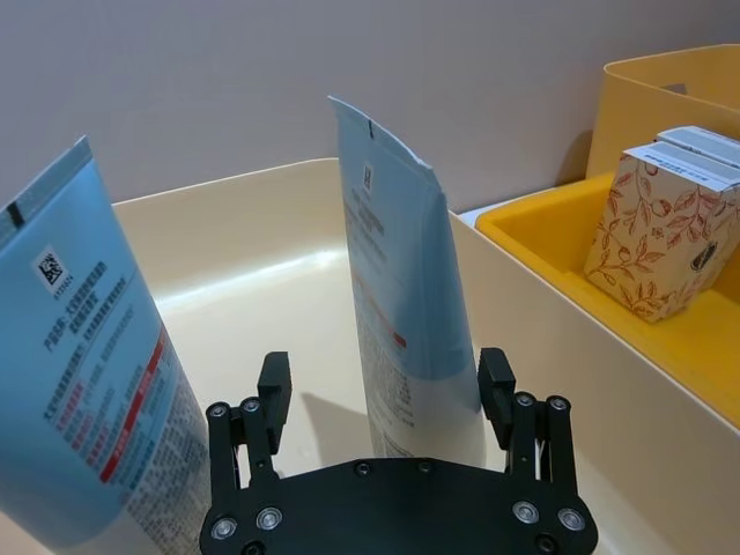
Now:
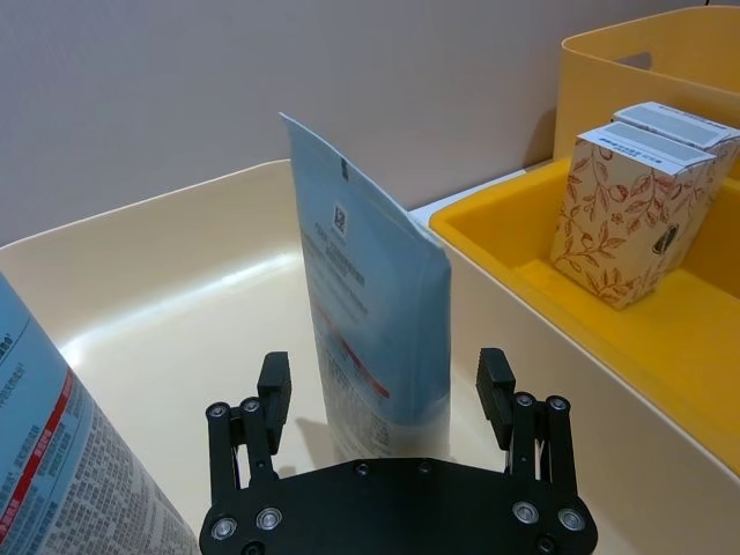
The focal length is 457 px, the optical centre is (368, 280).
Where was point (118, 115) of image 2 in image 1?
[184, 101]
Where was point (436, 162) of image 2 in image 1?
[473, 173]
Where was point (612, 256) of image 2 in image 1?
[649, 269]
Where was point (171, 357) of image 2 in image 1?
[211, 340]
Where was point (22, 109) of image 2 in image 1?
[99, 89]
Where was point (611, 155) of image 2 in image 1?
[656, 171]
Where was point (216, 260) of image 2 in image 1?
[258, 251]
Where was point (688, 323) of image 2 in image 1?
[721, 341]
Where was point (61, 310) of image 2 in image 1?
hidden
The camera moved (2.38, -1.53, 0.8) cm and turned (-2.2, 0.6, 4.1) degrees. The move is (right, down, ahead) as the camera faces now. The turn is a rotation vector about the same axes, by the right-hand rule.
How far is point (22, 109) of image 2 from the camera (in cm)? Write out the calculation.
Match in image 1: (99, 89)
Lens distortion: small
Without the rotation = (99, 89) rotated by (2.2, -0.6, -4.1) degrees = (74, 87)
Parallax in x = 74 - 22 = 52 px
Pixels from centre = 74 - 368 = -294 px
Depth = (focal length * move right - pixels from centre * move ahead) / parallax = (457 * 2.38 - (-294) * 0.8) / 52 = (1087.66 - (-235.2)) / 52 = 1322.86 / 52 = 25.4 cm
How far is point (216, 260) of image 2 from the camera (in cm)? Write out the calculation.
Match in image 1: (258, 251)
Lens distortion: small
Without the rotation = (258, 251) rotated by (2.2, -0.6, -4.1) degrees = (250, 241)
Parallax in x = 250 - 216 = 34 px
Pixels from centre = 250 - 368 = -118 px
Depth = (focal length * move right - pixels from centre * move ahead) / parallax = (457 * 2.38 - (-118) * 0.8) / 34 = (1087.66 - (-94.4)) / 34 = 1182.06 / 34 = 34.8 cm
